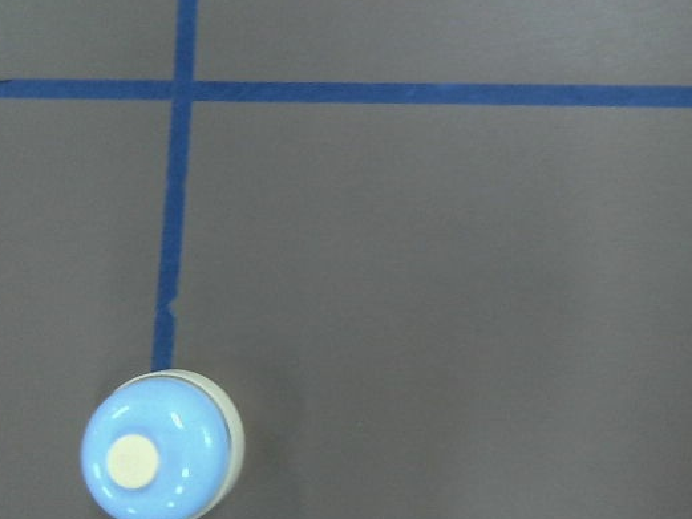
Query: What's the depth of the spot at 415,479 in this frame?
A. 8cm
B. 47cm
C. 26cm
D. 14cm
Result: C
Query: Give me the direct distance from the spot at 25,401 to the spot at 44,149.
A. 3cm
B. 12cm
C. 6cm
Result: B
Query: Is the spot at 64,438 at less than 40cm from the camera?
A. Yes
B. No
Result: A
